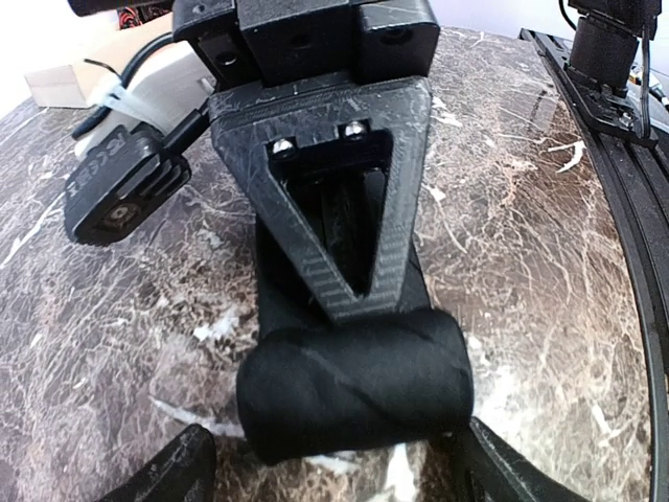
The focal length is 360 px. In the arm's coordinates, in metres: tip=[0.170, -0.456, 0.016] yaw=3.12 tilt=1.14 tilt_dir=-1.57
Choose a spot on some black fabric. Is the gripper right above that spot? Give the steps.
Black fabric: at (384, 381)
Spot straight below the gripper: (334, 442)
Gap right in the image ≈ 0.013 m
Gap up in the image ≈ 0.010 m
Image right, in the arm's axes = (cos(yaw), sin(yaw)) = (cos(3.12), sin(3.12)) = (-1.000, 0.022)
Image up, in the arm's axes = (-sin(yaw), cos(yaw)) = (-0.022, -1.000)
Move = gap right × image right + gap up × image up = 0.013 × (-1.000, 0.022) + 0.010 × (-0.022, -1.000) = (-0.013, -0.010) m
Target = tip + move = (0.170, -0.456) + (-0.013, -0.010) = (0.157, -0.466) m
Distance to move = √((-0.013)² + (-0.010)²) = 0.016 m
Lined up (within 0.02 m)? 0.016 < 0.02, so yes
